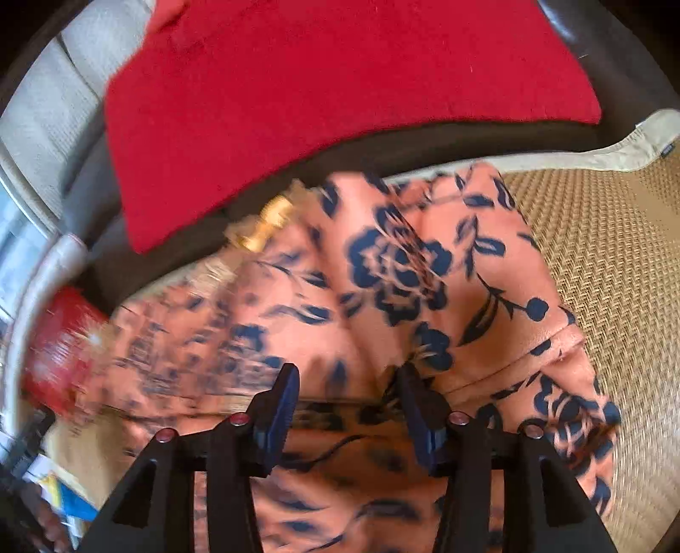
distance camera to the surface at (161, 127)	0.285 meters
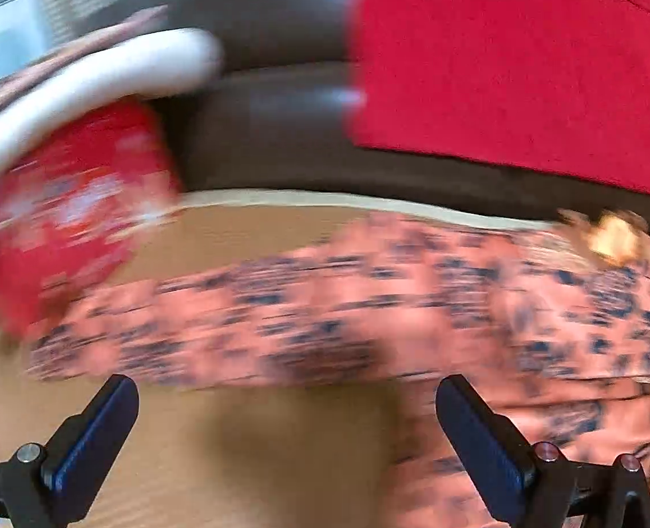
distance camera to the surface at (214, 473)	0.193 meters
